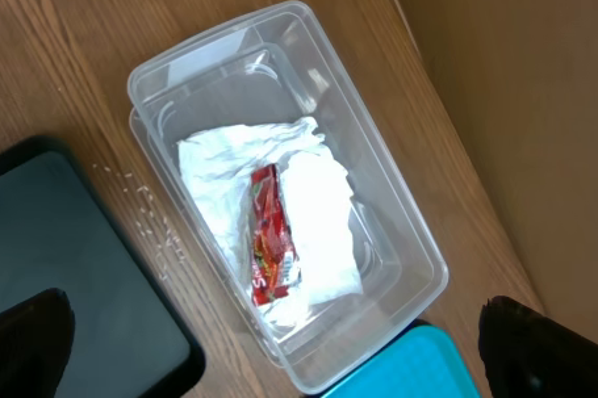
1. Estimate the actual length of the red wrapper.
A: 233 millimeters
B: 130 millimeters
B
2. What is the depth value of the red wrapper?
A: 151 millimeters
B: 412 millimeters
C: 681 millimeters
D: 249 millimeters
B
